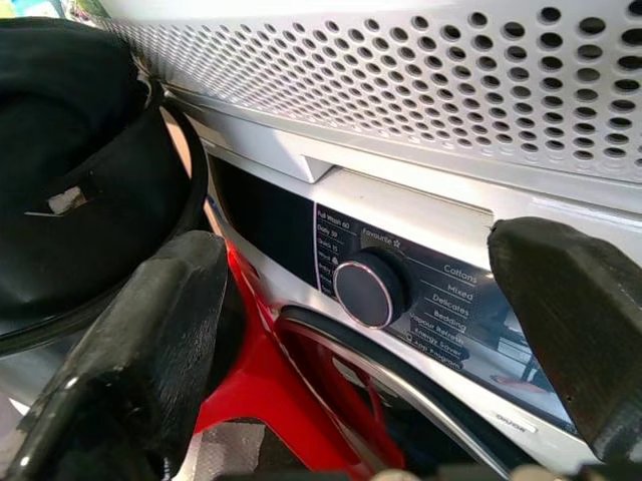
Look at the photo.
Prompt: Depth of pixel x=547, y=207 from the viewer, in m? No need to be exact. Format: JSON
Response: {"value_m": 0.15}

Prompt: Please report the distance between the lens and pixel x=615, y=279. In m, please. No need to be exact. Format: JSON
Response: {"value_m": 0.06}

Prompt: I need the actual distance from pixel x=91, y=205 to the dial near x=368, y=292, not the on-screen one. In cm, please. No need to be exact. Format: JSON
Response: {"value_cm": 18}

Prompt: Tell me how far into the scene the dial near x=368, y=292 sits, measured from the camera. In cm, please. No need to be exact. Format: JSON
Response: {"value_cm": 25}

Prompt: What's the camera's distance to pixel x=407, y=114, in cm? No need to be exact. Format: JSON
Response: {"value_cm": 15}

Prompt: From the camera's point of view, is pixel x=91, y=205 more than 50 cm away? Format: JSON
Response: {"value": false}

